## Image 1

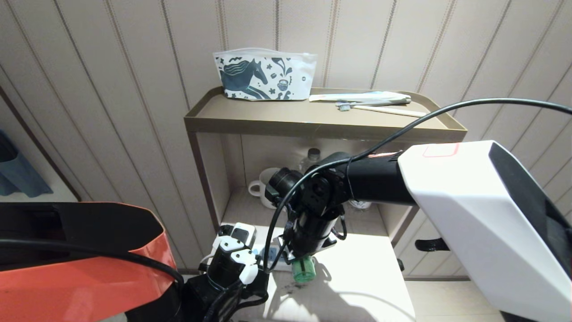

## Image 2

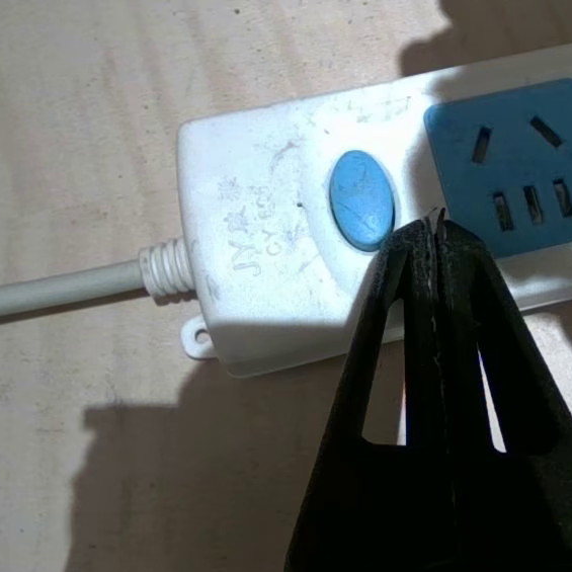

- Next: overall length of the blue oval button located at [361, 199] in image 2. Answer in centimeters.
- around 2.3 centimetres
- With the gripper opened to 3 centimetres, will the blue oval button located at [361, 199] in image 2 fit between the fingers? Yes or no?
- yes
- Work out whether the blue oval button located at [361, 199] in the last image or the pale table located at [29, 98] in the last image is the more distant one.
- the pale table
